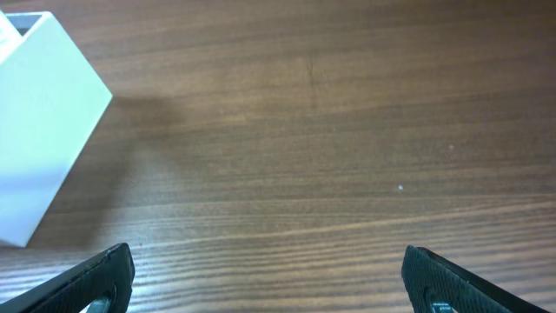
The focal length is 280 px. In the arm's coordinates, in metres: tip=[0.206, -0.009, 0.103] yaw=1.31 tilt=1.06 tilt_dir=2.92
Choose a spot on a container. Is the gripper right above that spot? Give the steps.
Container: pixel (39, 130)
Where the gripper would land: (288, 309)
Offset right in the picture ≈ -0.214 m
Offset up in the picture ≈ 0.132 m
Picture right, in the arm's axes = (cos(yaw), sin(yaw)) = (cos(1.31), sin(1.31)) = (0.258, 0.966)
Picture up, in the arm's axes = (-sin(yaw), cos(yaw)) = (-0.966, 0.258)
Move = offset right · picture right + offset up · picture up = -0.214 · (0.258, 0.966) + 0.132 · (-0.966, 0.258) = (-0.183, -0.173) m
Target = tip + move = (0.206, -0.009) + (-0.183, -0.173) = (0.023, -0.182) m
Length of the move = √((-0.183)² + (-0.173)²) = 0.252 m
Lined up (within 0.02 m)? 0.252 ≥ 0.02, so no
